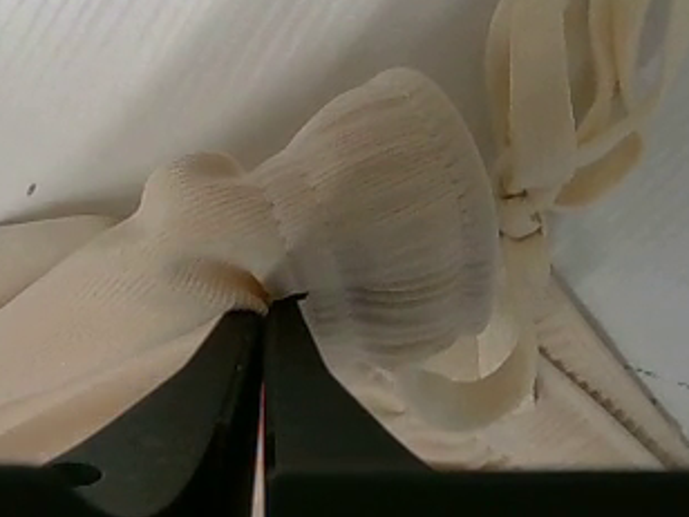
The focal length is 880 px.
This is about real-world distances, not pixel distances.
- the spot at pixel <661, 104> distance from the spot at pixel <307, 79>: 8.4 cm
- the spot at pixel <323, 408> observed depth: 9.5 cm
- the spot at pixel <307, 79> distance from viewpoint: 21.2 cm
